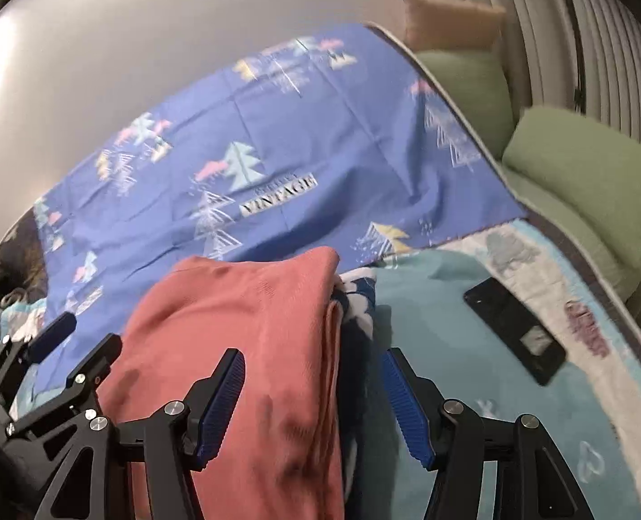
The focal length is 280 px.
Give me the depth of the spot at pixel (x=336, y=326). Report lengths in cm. 17 cm
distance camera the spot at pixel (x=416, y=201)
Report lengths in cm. 53 cm
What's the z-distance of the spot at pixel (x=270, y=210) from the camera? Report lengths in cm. 55 cm
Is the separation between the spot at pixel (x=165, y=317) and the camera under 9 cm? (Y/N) N
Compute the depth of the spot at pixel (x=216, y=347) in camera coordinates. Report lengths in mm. 177 mm
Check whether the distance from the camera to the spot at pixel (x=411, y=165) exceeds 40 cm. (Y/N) Y
